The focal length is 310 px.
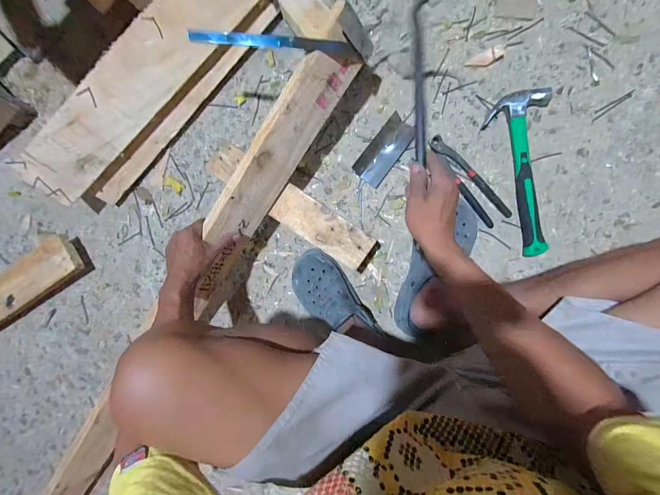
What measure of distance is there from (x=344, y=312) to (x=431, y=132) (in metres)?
0.42

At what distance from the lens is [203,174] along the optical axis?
75.1 centimetres

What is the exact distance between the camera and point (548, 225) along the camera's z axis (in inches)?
24.42

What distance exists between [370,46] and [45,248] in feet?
2.87

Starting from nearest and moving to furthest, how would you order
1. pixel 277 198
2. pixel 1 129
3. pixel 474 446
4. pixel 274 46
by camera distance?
pixel 474 446 → pixel 277 198 → pixel 274 46 → pixel 1 129

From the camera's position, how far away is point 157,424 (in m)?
0.29

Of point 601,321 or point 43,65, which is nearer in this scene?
point 601,321

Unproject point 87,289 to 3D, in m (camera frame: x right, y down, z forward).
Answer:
(-0.628, 0.108, 0.791)

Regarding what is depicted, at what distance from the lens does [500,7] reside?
2.093ft

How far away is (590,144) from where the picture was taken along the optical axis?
0.61 metres

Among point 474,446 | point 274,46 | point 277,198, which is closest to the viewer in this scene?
point 474,446

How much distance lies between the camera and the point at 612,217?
605 mm

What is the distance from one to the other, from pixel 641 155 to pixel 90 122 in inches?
44.36

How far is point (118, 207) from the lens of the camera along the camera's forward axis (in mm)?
781

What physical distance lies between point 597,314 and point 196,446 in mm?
503

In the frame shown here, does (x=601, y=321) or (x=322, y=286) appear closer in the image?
(x=601, y=321)

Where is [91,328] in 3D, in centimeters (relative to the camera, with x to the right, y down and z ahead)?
(-63.4, 21.7, 81.3)

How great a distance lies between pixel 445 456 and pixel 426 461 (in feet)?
0.09

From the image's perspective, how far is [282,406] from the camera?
334 millimetres

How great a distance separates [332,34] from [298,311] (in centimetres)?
54.9

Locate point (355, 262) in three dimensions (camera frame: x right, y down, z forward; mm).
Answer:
(50, 30, 604)

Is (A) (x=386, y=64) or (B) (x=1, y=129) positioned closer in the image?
(A) (x=386, y=64)

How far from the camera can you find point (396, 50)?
2.189 feet
